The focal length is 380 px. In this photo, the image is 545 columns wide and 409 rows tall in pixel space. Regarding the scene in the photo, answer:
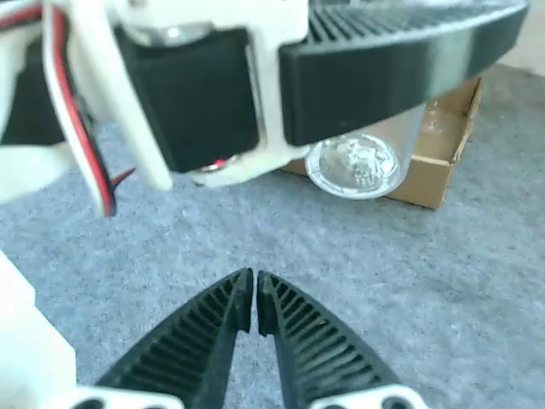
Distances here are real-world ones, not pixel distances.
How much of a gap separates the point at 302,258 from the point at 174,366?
17.4 centimetres

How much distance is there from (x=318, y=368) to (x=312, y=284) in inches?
6.17

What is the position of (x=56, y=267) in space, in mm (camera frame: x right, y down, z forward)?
(-154, 43, 264)

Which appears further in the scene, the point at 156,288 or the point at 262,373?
the point at 156,288

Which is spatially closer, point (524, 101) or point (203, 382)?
point (203, 382)

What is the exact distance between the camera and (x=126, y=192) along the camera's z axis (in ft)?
1.040

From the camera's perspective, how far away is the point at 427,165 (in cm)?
25.2

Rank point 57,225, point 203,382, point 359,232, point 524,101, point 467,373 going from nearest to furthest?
point 203,382, point 467,373, point 359,232, point 57,225, point 524,101

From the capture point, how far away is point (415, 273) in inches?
9.45

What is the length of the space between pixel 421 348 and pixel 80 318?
0.651 feet

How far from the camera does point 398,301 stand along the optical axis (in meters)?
0.227

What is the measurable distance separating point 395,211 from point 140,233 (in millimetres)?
187

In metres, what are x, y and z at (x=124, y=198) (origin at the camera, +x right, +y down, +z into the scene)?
(-0.127, -0.005, 0.312)

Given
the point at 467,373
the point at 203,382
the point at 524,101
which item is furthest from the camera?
the point at 524,101

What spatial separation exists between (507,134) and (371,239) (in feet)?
0.580

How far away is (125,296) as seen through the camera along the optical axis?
0.243 metres

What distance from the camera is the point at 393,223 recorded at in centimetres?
27.2

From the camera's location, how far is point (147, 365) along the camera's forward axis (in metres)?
0.084

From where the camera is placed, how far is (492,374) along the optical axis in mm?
193

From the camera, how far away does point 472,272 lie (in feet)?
0.781

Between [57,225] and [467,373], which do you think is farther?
[57,225]

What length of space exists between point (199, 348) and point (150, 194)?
9.54 inches

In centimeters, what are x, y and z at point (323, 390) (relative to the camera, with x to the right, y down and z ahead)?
(0.8, 3.8, 7.8)
